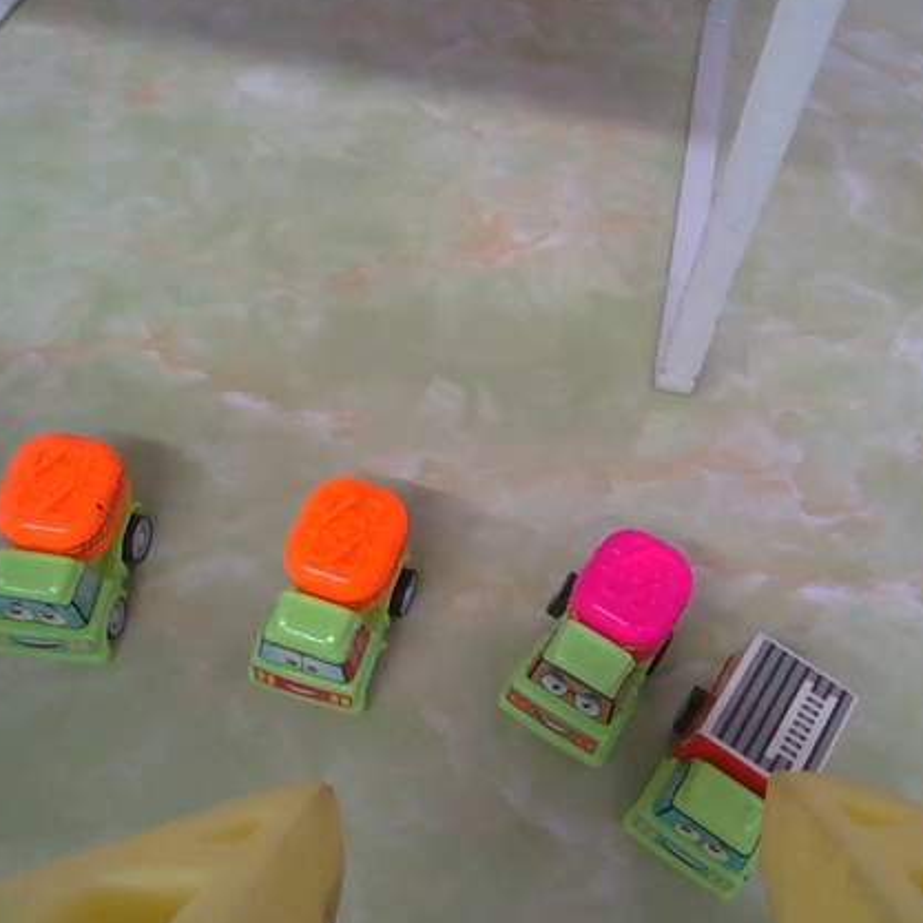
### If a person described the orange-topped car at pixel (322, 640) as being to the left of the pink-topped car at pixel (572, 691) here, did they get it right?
yes

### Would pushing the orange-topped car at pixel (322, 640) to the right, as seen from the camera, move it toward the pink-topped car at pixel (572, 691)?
yes

